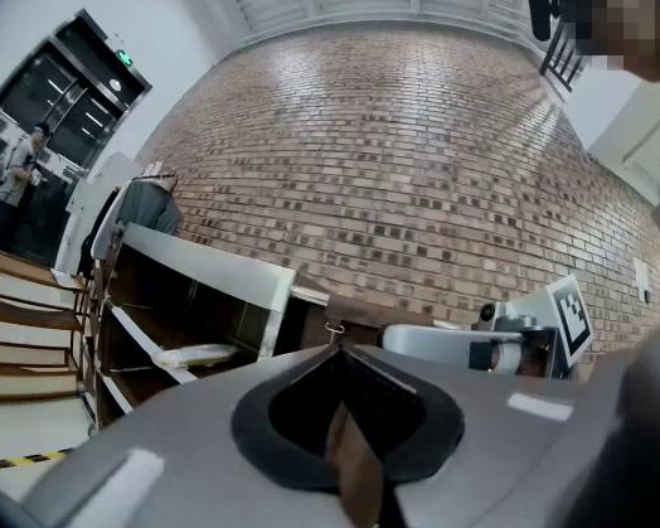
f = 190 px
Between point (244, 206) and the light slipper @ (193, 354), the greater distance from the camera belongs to point (244, 206).
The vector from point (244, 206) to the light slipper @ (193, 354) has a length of 87.2 cm.
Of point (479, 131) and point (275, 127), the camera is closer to point (479, 131).
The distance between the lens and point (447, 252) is 74.7 cm.
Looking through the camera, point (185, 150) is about 147.1 cm away.
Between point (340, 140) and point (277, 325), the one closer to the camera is point (277, 325).
